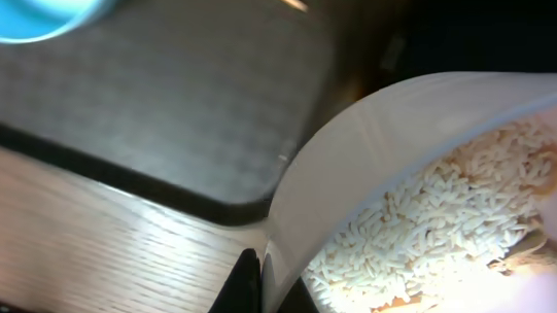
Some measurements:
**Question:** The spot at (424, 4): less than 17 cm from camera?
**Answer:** no

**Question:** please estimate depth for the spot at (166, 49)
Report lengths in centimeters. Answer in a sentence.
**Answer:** The camera is 21.8 cm from the spot at (166, 49).

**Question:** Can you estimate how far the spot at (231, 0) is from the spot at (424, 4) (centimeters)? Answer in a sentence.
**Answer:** The distance is about 12.7 cm.

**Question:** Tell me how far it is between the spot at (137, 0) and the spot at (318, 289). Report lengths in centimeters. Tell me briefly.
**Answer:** roughly 20.2 cm

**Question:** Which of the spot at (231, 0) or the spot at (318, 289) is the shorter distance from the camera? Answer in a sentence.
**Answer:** Pretty sure it's the spot at (318, 289).

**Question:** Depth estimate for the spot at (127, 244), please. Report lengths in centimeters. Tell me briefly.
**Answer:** Depth: 25.1 cm.

